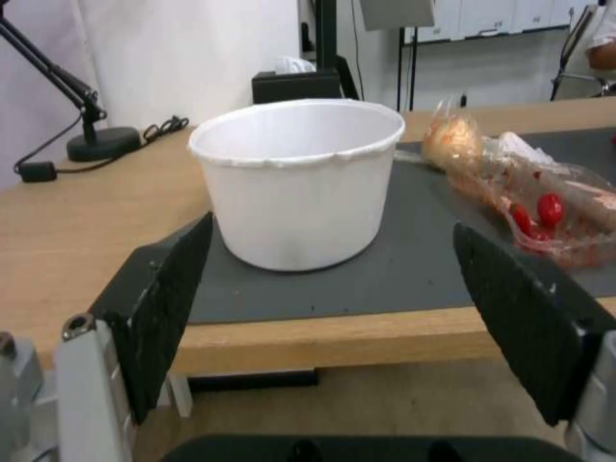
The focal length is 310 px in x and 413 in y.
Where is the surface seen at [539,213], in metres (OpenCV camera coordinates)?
(0.245, -0.014, 0.328)

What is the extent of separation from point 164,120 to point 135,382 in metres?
0.864

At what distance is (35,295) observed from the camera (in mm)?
311

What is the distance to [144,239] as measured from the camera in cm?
38.1

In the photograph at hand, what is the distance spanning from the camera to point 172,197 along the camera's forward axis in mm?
474

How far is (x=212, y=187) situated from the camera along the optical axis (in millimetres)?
296

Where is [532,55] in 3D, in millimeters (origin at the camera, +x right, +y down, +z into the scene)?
(2061, -1217, 2846)

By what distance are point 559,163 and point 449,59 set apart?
2830mm

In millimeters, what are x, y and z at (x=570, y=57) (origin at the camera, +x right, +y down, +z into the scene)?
(1642, -822, 1946)

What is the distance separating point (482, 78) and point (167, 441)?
323.9cm

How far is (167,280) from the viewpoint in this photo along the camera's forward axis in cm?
9.5

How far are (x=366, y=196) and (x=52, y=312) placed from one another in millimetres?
306

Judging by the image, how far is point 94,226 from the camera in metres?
0.419

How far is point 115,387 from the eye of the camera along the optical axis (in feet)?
0.239

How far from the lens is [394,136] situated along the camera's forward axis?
28.7 centimetres

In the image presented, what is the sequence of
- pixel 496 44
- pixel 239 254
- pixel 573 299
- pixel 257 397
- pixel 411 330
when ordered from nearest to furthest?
pixel 573 299, pixel 411 330, pixel 239 254, pixel 257 397, pixel 496 44

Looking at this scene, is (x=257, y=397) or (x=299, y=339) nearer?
(x=299, y=339)

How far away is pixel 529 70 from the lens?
113.88 inches

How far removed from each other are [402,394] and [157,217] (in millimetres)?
1029

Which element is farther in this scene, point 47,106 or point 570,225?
point 47,106

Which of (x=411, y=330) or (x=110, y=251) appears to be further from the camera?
(x=110, y=251)

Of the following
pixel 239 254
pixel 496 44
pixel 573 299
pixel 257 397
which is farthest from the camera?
pixel 496 44

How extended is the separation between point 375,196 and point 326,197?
6.1 cm
